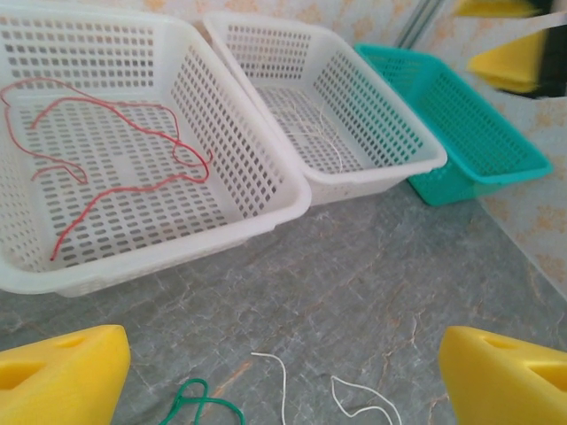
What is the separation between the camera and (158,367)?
299mm

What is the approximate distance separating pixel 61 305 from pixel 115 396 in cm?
26.1

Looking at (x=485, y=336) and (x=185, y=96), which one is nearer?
(x=485, y=336)

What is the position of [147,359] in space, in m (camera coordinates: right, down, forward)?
(-0.114, 0.126, 0.300)

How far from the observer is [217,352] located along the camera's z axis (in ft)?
1.059

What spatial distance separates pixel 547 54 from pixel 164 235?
0.395 m

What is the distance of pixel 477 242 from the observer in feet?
1.869

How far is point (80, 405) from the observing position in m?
0.074

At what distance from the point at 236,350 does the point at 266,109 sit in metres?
0.262

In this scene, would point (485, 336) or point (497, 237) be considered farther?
point (497, 237)

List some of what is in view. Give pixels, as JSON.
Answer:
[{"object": "white cable", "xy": [284, 384]}, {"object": "teal-green cable", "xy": [218, 400]}, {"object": "red cable", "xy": [182, 150]}]

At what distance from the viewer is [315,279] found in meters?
0.412

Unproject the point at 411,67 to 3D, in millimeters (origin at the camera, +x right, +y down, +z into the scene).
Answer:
(282, -311, 738)

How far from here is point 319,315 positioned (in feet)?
1.260

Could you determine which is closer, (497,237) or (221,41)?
(221,41)

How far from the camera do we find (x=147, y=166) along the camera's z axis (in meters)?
0.419

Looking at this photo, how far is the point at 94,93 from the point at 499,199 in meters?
0.743

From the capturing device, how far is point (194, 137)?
465 millimetres
